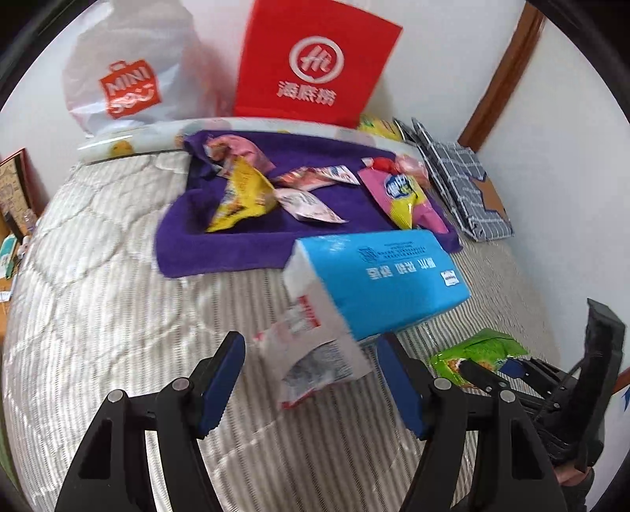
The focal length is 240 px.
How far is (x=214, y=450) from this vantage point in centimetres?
12.5

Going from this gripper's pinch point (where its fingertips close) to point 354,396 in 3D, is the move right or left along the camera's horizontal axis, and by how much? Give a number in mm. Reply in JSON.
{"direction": "right", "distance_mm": 35}

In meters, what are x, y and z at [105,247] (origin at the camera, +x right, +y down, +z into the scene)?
(-0.211, -0.027, 0.180)

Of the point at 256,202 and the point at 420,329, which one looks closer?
the point at 256,202

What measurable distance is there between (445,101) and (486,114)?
0.162 metres

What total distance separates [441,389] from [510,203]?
73.4cm

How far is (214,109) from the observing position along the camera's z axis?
312mm

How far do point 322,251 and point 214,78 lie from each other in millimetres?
372

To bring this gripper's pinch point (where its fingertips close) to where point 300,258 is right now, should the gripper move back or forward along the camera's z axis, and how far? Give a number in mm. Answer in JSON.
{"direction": "forward", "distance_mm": 48}

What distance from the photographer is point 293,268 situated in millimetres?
193

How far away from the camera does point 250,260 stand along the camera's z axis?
0.664ft

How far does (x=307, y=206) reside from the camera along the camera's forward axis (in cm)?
24.5

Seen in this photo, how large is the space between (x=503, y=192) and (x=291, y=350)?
0.754 meters

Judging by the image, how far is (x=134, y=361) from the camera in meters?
0.141

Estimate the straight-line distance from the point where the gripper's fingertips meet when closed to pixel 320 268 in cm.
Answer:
5.2

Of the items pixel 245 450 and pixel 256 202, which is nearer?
pixel 245 450

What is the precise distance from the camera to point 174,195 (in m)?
0.241

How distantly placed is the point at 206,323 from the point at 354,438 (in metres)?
0.149

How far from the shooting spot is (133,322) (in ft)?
0.513

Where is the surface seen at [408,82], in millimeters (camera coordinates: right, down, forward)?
(241, -475, 421)

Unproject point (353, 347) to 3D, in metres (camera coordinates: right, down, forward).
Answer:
(0.024, 0.043, 0.134)

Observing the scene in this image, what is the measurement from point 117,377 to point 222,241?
0.142 metres

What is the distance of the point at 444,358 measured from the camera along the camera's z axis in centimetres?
19.3

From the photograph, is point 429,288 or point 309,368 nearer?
point 309,368

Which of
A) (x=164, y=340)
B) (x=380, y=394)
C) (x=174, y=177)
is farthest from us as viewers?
(x=174, y=177)

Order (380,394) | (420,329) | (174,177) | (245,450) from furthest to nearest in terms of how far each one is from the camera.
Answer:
(174,177), (420,329), (380,394), (245,450)

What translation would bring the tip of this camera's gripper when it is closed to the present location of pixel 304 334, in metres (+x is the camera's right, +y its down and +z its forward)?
(-0.004, 0.001, 0.011)
